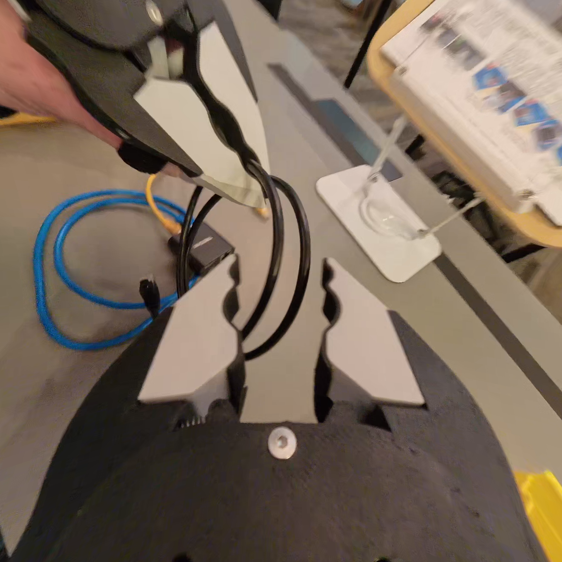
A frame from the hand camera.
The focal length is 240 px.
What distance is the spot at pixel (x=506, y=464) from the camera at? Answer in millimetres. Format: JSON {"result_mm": 50}
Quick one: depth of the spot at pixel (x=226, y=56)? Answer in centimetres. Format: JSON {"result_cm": 12.8}
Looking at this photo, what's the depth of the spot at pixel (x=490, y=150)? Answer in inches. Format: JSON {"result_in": 9.7}
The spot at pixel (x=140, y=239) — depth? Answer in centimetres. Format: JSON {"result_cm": 28.1}
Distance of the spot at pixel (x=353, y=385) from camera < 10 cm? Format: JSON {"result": true}
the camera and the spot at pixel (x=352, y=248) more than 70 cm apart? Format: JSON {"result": false}
